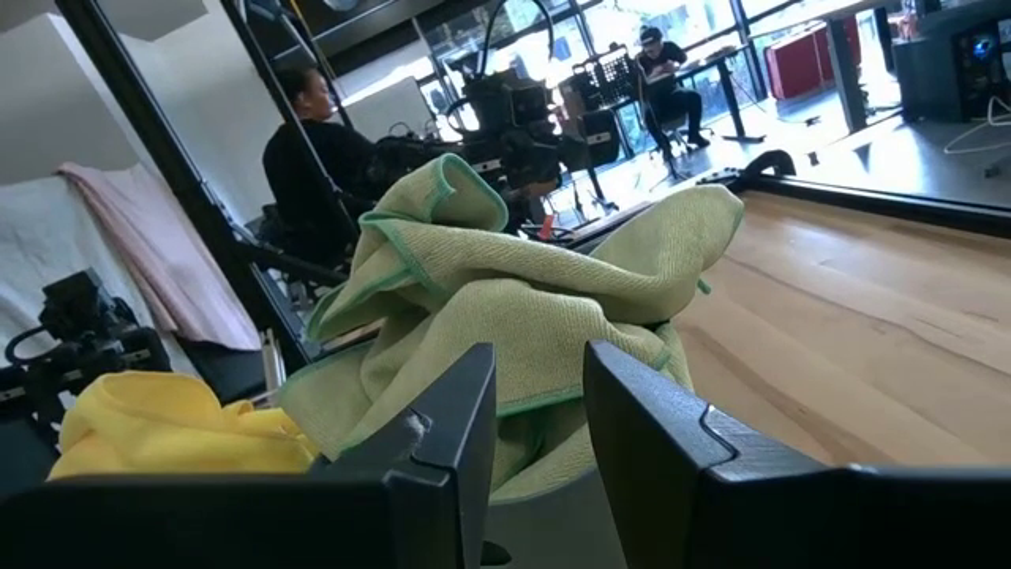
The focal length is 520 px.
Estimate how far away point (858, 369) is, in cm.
34.2
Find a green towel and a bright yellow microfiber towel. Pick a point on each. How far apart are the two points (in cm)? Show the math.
Green towel: at (465, 285), depth ≈ 28.6 cm
Bright yellow microfiber towel: at (149, 424), depth ≈ 31.0 cm
Gap in the image plane ≈ 21.2 cm
Depth gap = 31.0 − 28.6 = 2.4 cm
Straight-line distance = √(gap in the image plane² + depth gap²) = √(21.2² + 2.4²) = 21.3 cm
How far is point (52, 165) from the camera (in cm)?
352.8
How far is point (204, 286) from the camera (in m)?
3.632
